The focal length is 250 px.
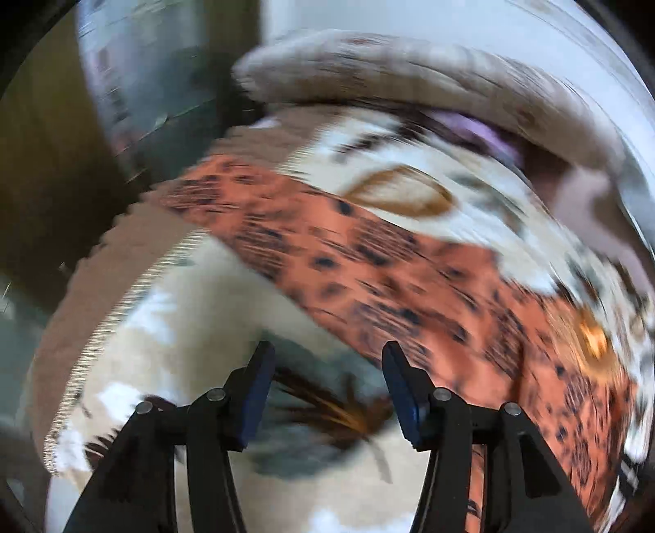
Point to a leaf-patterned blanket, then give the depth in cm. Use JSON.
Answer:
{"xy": [171, 327], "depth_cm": 20.3}

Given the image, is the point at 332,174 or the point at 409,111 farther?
the point at 409,111

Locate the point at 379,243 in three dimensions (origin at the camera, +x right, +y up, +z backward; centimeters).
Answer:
(5.7, 4.1, -26.4)

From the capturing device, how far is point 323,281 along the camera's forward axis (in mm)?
235

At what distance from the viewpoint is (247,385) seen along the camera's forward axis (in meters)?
0.082

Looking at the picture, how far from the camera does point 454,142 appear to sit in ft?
1.225

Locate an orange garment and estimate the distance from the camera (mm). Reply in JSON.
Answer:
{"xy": [369, 279], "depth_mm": 240}

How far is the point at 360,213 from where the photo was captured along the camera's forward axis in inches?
11.30

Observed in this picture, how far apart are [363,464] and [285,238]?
226 millimetres

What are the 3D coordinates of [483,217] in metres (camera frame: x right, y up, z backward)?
(0.242, 0.099, -0.324)

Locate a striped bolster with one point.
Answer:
(389, 69)

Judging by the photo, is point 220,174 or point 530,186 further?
point 530,186

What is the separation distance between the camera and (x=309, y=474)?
0.498ft

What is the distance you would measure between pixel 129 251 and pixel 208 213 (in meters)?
0.115

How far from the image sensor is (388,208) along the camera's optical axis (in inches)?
12.21

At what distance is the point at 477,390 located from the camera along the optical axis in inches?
7.22

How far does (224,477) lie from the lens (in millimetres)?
45

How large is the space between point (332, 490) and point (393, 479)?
0.164 feet

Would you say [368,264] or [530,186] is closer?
[368,264]

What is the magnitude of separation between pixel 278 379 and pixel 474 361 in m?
0.175
